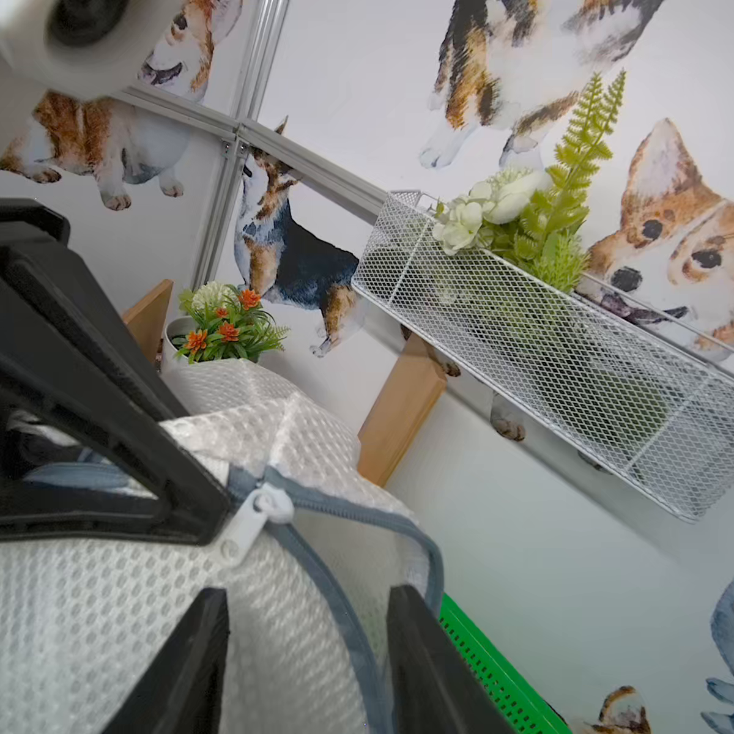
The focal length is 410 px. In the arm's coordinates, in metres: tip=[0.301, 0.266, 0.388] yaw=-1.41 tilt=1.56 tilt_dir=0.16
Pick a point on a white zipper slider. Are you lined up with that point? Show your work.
White zipper slider: pixel (257, 514)
Where the gripper would land, going straight down: (290, 646)
Offset right in the image ≈ -0.017 m
Offset up in the image ≈ 0.017 m
Image right, in the arm's axes = (cos(yaw), sin(yaw)) = (cos(-1.41), sin(-1.41)) = (0.160, -0.987)
Image up, in the arm's axes = (-sin(yaw), cos(yaw)) = (0.987, 0.160)
Move = offset right × image right + offset up × image up = -0.017 × (0.160, -0.987) + 0.017 × (0.987, 0.160) = (0.014, 0.019) m
Target = tip + move = (0.301, 0.266) + (0.014, 0.019) = (0.315, 0.285) m
Distance to move = √(0.014² + 0.019²) = 0.024 m
Lined up (within 0.02 m)? 0.024 ≥ 0.02, so no
